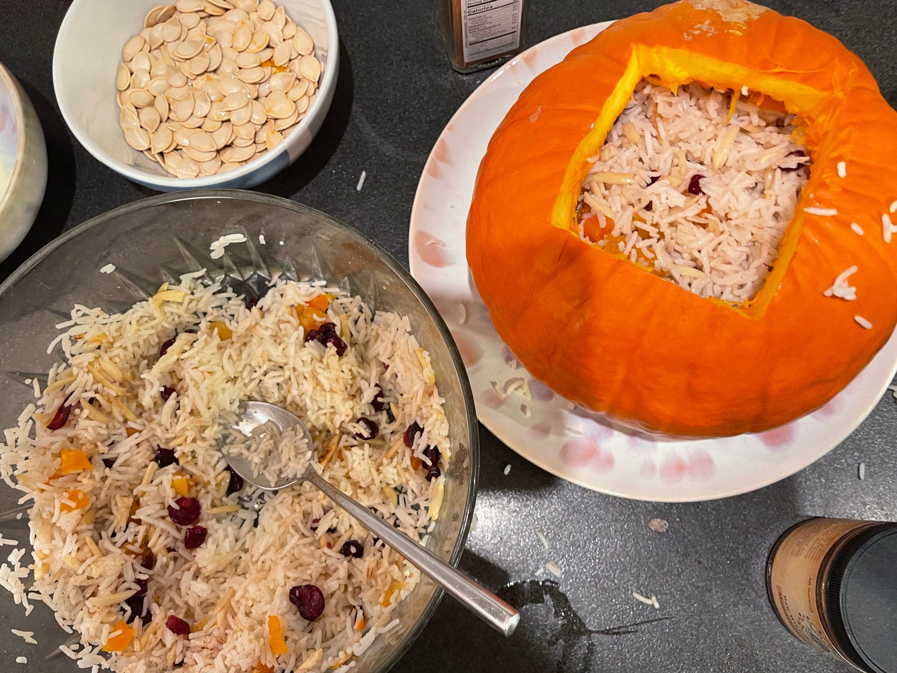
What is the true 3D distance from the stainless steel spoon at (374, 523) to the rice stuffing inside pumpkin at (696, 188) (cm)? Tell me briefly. Close to 24.0 centimetres.
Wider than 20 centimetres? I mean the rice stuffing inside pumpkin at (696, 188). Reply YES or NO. NO.
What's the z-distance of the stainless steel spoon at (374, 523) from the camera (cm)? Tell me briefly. 40.8 centimetres or so.
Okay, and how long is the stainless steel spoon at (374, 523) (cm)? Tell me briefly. Maybe 17.0 centimetres.
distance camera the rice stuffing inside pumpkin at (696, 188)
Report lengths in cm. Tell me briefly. About 38.7 centimetres from the camera.
